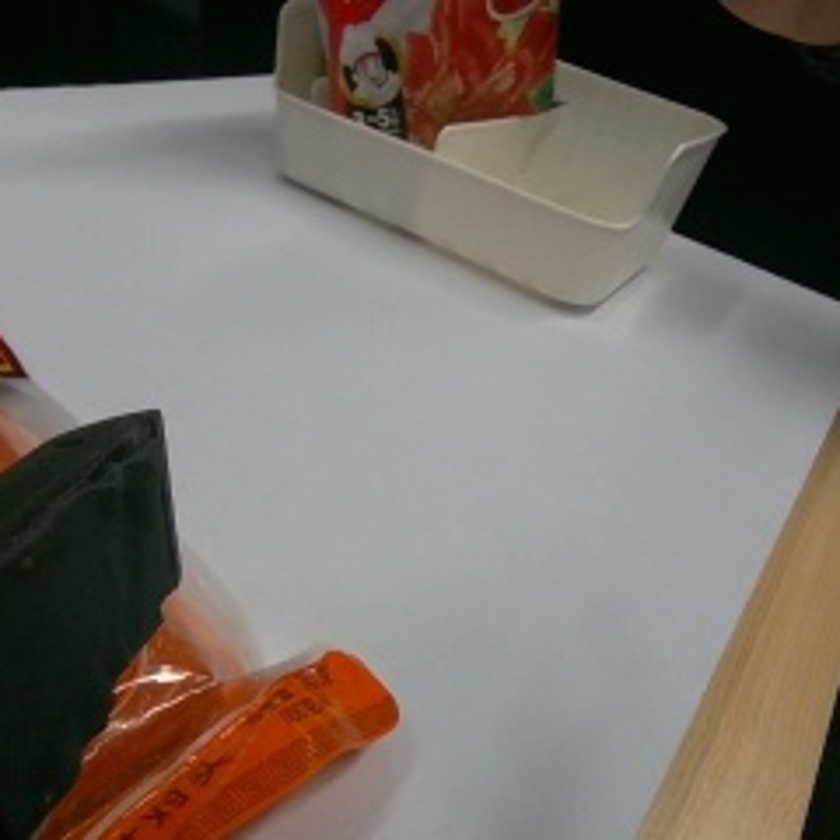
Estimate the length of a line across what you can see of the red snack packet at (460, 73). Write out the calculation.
True size ≈ 12.9 cm
Endpoints: (330, 73), (551, 73)
Size in the image = 551 − 330 = 221 px
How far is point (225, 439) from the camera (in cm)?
25.3
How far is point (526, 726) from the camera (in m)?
0.193
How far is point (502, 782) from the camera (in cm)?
17.9
